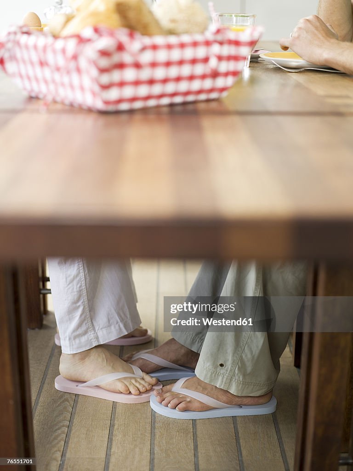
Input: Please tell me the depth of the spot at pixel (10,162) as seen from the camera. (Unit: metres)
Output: 1.39 metres
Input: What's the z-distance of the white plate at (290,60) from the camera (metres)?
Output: 2.21 metres
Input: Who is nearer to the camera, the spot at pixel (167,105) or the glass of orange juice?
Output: the spot at pixel (167,105)
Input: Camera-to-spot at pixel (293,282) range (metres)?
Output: 2.12 metres
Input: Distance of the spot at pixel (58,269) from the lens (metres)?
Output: 2.20 metres
